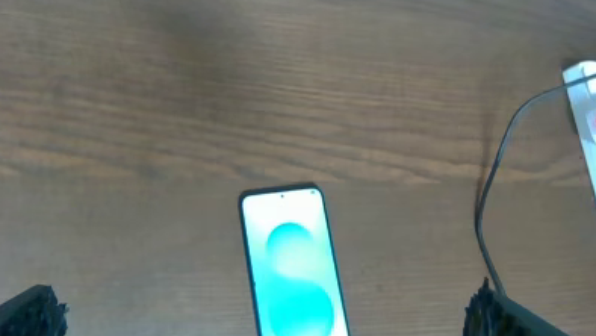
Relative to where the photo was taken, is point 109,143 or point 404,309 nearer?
point 109,143

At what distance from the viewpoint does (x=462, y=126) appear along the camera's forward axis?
1.716 ft

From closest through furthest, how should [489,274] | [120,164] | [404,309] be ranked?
[120,164]
[404,309]
[489,274]

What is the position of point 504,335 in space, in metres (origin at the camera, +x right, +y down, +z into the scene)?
(0.034, 0.028, 0.085)

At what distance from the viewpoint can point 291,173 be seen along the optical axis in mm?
439

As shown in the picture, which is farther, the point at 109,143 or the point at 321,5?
the point at 321,5

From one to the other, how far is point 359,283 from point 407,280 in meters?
0.049

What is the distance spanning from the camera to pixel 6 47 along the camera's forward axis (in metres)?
0.377

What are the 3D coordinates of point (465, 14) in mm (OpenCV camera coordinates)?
(192, -178, 570)

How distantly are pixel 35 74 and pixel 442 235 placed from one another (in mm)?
388

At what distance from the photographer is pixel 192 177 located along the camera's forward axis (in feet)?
1.332

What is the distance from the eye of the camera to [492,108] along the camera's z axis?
54.4 centimetres

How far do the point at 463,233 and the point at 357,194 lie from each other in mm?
116

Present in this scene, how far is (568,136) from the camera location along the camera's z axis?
57.4 cm

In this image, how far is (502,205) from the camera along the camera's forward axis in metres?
0.514

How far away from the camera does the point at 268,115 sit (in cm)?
44.6

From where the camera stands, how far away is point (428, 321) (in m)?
0.450

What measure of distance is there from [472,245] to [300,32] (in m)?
0.266

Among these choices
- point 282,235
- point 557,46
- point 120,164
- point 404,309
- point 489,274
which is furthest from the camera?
point 557,46

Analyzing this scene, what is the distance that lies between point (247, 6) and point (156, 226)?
0.227 m

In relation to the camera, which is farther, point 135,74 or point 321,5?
point 321,5

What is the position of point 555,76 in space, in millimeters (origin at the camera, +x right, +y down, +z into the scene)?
(305, -109, 595)

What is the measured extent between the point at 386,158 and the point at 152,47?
0.790ft
